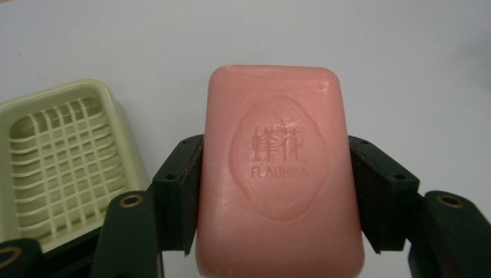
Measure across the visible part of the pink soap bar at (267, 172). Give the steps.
Real size ≈ 4.9 cm
Edges: (202, 172), (351, 172)
Size in the image = 351 - 202 = 149 px
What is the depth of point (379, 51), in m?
0.282
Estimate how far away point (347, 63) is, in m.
0.270
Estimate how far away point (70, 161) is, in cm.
18.2
